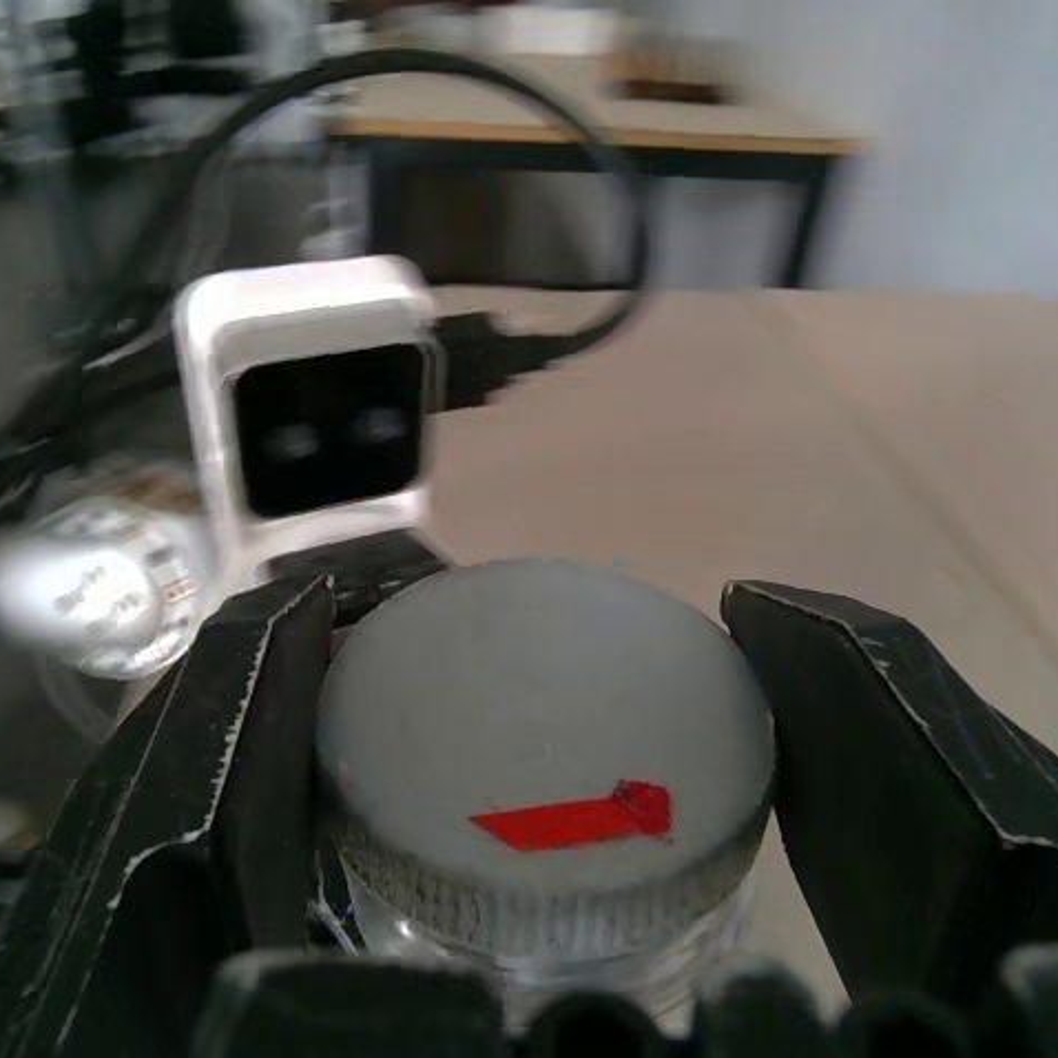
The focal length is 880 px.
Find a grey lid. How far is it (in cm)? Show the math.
Pixel: (543, 720)
Opposite edges: (319, 756), (771, 756)
Size in pixels = 771 - 319 = 452 px
Real size: about 4.2 cm
Depth = focal length * real size / size in pixels = 880 * 4.2 / 452 = 8.2 cm
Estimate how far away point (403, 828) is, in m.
0.076
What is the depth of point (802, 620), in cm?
8.4
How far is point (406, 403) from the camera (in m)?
0.180
